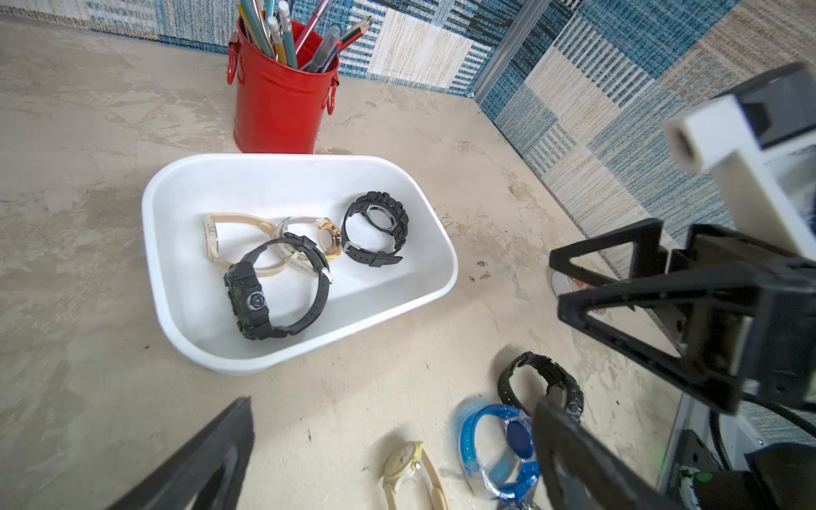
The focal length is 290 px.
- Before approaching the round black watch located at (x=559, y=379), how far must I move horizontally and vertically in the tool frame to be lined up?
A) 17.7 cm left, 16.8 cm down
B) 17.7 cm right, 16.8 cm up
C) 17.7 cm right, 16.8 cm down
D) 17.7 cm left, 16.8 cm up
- C)
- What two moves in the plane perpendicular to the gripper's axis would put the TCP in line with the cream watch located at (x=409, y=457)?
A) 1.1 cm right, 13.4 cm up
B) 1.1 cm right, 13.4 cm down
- B)
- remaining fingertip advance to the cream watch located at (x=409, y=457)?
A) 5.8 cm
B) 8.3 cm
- A)
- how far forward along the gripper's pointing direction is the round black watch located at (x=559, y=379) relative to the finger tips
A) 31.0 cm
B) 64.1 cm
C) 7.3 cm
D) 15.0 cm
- D)
